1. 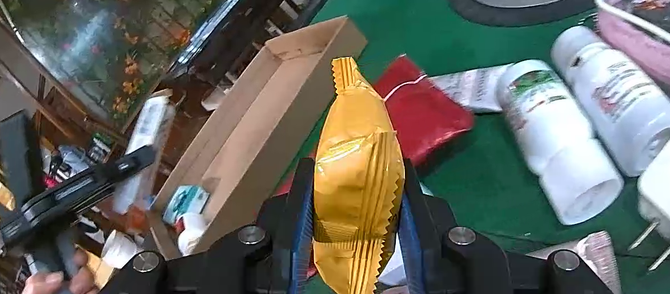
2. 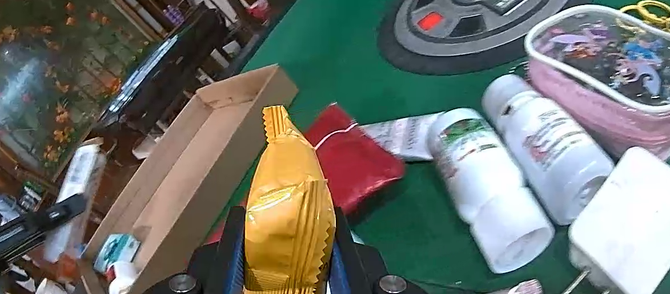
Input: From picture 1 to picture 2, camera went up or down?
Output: up
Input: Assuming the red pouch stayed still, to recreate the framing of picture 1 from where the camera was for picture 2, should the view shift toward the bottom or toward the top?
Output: toward the bottom
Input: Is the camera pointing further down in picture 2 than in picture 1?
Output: no
